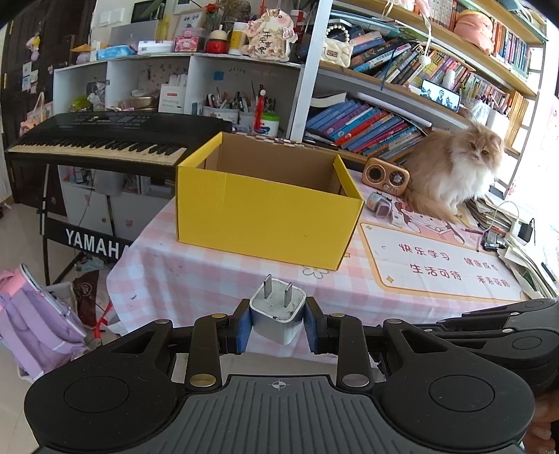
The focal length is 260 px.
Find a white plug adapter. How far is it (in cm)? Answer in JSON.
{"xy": [277, 314], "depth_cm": 13.3}
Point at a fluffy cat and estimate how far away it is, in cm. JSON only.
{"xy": [454, 174], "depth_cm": 63.3}
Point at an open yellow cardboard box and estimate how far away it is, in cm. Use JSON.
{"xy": [269, 213], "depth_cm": 33.0}
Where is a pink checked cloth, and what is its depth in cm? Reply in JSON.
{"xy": [209, 275], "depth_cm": 35.9}
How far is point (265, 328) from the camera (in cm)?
13.5
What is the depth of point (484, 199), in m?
0.71
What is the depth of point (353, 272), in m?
0.39
